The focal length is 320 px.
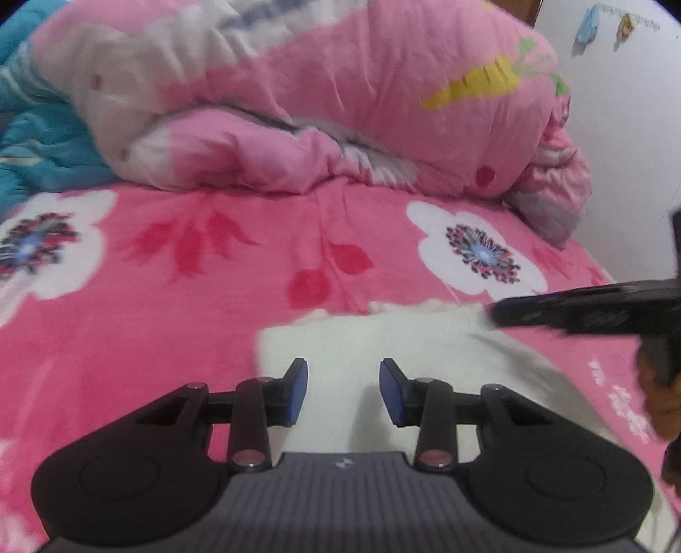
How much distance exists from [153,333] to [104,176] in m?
0.264

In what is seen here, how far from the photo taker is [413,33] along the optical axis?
1.093 ft

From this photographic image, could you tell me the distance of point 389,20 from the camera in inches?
12.57

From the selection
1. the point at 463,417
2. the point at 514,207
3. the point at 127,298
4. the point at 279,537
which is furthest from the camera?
the point at 514,207

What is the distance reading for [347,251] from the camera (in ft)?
1.107

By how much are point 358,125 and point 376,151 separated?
0.195ft

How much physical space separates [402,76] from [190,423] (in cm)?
47.0

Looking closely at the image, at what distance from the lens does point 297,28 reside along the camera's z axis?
294 millimetres

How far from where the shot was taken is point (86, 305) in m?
0.191

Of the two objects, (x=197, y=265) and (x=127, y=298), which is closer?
(x=127, y=298)

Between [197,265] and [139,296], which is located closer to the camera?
[139,296]

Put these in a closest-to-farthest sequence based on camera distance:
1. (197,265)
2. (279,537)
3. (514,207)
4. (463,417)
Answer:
(279,537) < (463,417) < (197,265) < (514,207)

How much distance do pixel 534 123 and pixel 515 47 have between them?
0.516 feet

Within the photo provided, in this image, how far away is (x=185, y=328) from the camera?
0.212 meters

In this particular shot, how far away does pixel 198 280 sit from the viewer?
0.251 meters

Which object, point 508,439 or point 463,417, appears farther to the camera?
point 463,417

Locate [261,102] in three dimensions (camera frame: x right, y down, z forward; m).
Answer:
(-0.102, -0.235, 0.335)

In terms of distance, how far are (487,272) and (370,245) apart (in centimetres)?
16.7

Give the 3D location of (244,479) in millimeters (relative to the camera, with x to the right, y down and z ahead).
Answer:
(-20, 38, 53)

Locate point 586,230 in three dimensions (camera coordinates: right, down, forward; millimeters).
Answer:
(1161, -286, 1154)

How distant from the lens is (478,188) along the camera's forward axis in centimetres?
54.8

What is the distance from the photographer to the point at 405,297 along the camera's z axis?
30.9 cm

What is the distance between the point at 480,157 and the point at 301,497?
57.6 centimetres
